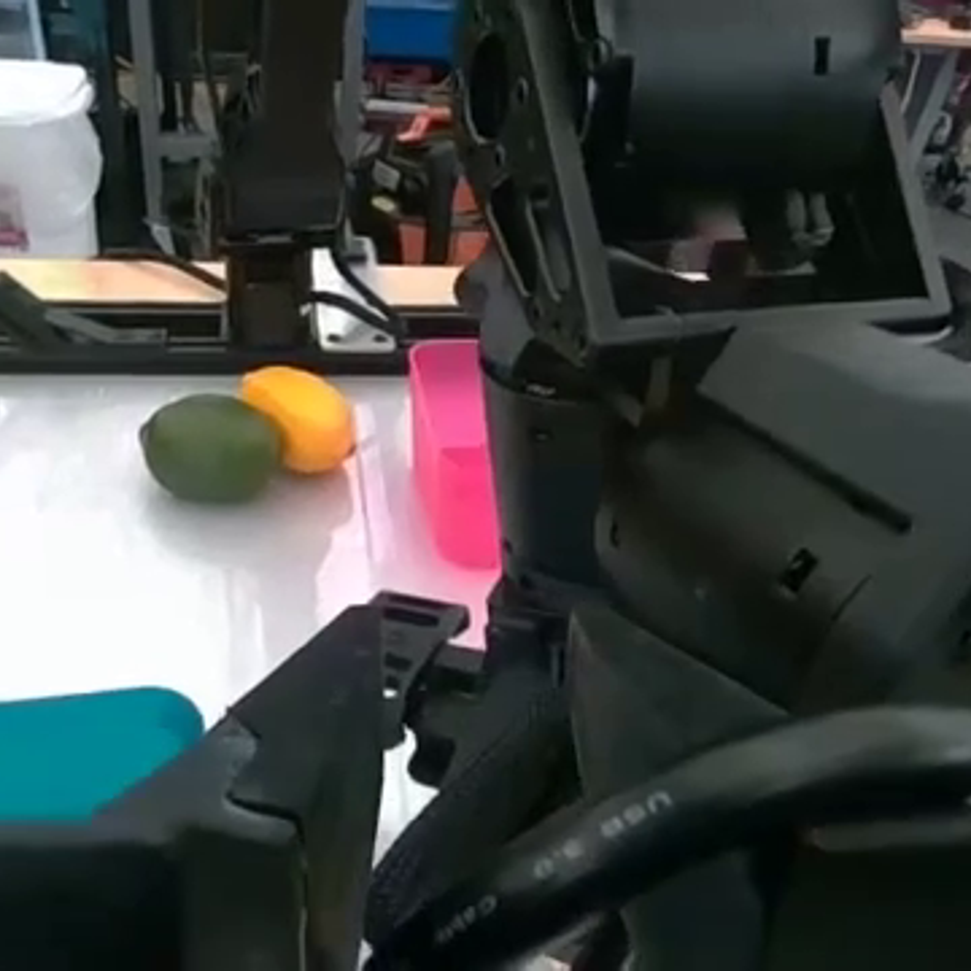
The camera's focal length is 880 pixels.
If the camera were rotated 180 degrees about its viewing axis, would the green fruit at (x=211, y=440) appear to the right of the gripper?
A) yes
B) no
A) yes
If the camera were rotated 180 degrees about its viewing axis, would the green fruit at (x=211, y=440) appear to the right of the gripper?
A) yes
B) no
A) yes
